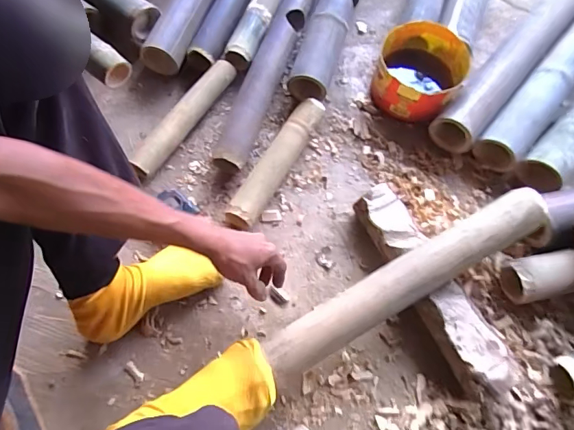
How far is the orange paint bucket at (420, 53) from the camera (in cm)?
78.4
